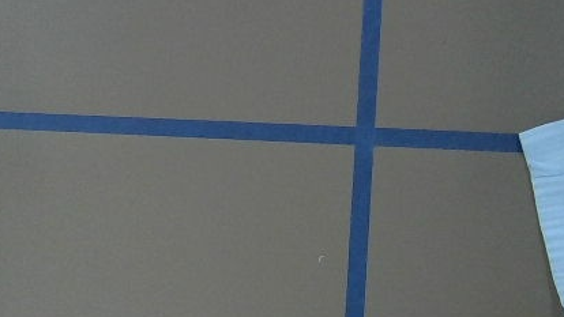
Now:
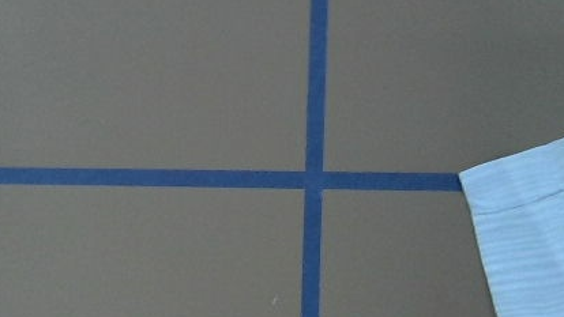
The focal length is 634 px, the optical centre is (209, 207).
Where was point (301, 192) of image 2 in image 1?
[352, 148]
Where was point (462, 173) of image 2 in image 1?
[522, 133]
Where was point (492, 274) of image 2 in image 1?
[551, 239]
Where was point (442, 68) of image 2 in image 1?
[505, 22]
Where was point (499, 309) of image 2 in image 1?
[556, 276]
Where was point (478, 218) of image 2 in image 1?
[538, 181]
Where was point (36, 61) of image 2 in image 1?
[77, 5]
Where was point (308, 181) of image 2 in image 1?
[359, 137]
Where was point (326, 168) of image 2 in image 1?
[378, 124]
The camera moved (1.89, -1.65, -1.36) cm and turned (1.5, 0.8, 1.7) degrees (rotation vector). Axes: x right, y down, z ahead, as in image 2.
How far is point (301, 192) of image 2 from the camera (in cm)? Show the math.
Match in image 1: (352, 148)
Lens distortion: small
Without the rotation = (352, 148) rotated by (-1.5, -0.8, -1.7) degrees = (341, 161)
Parallax in x = 341 - 301 = 40 px
Pixels from centre = 341 - 209 = 132 px
Depth = (focal length · move right - pixels from centre · move ahead) / parallax = (634 · 1.89 - 132 · (-1.36)) / 40 = (1198.26 - (-179.52)) / 40 = 1377.78 / 40 = 34.4 cm
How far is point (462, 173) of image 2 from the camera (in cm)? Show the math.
Match in image 1: (522, 133)
Lens distortion: small
Without the rotation = (522, 133) rotated by (-1.5, -0.8, -1.7) degrees = (508, 141)
Parallax in x = 508 - 462 = 46 px
Pixels from centre = 508 - 209 = 299 px
Depth = (focal length · move right - pixels from centre · move ahead) / parallax = (634 · 1.89 - 299 · (-1.36)) / 46 = (1198.26 - (-406.64)) / 46 = 1604.9 / 46 = 34.9 cm
